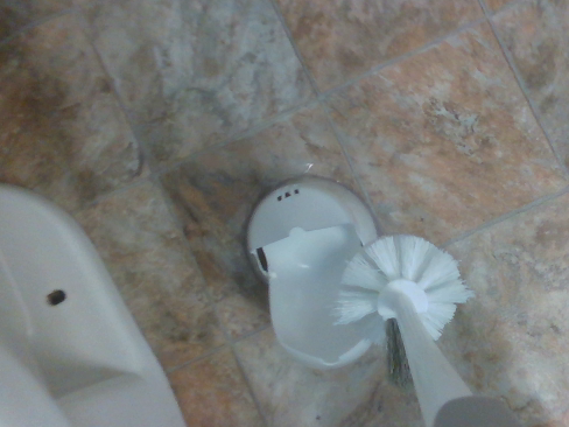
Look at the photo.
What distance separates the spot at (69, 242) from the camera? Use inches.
roughly 26.4 inches
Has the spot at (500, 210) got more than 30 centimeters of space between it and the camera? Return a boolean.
true
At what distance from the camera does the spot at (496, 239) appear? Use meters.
roughly 0.660 meters
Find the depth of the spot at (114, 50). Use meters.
roughly 0.693 meters
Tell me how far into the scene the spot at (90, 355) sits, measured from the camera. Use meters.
roughly 0.658 meters
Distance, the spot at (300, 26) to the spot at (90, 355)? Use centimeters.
roughly 36.7 centimeters
